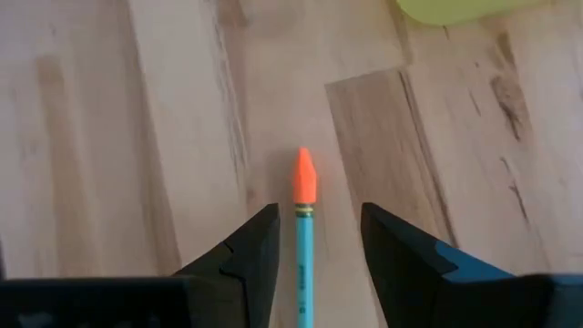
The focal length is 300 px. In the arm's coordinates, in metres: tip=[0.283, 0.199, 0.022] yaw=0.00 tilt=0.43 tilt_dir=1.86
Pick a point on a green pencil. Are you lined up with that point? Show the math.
Green pencil: pixel (302, 245)
Where the gripper would land: (328, 207)
Offset right in the image ≈ -0.011 m
Offset up in the image ≈ -0.016 m
Image right, in the arm's axes = (cos(yaw), sin(yaw)) = (cos(0.00), sin(0.00)) = (1.000, 0.000)
Image up, in the arm's axes = (-sin(yaw), cos(yaw)) = (0.000, 1.000)
Move = offset right × image right + offset up × image up = -0.011 × (1.000, 0.000) + (-0.016) × (0.000, 1.000) = (-0.011, -0.016) m
Goal = tip + move = (0.283, 0.199) + (-0.011, -0.016) = (0.272, 0.183) m
Length of the move = √((-0.011)² + (-0.016)²) = 0.019 m
Lined up (within 0.02 m)? 0.019 < 0.02, so yes
